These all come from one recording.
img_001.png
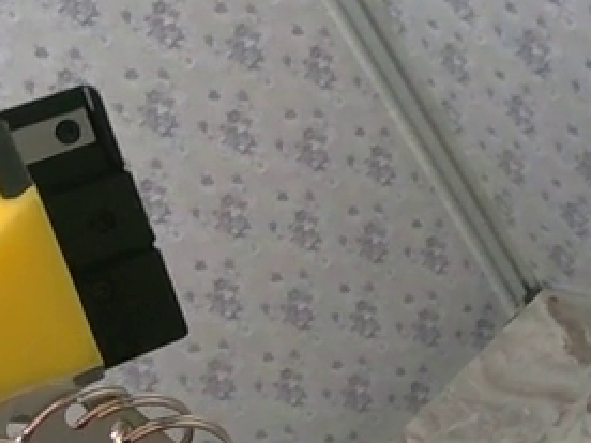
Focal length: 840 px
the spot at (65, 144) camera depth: 20.5 cm
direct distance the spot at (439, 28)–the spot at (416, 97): 10.9 cm
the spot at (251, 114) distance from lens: 87.4 cm
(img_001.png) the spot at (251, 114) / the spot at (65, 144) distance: 67.5 cm
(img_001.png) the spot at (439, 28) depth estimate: 83.7 cm
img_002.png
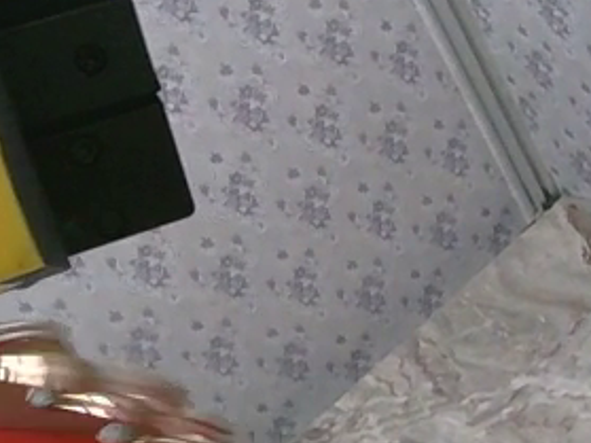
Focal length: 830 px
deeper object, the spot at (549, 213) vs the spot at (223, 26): the spot at (549, 213)
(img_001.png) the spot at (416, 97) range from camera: 93.1 cm
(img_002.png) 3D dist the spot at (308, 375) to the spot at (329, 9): 40.0 cm
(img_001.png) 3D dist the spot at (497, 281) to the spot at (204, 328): 37.4 cm
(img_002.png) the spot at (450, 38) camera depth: 90.0 cm
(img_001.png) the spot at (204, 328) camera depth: 87.0 cm
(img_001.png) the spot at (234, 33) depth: 86.0 cm
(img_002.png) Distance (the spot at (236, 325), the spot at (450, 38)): 38.6 cm
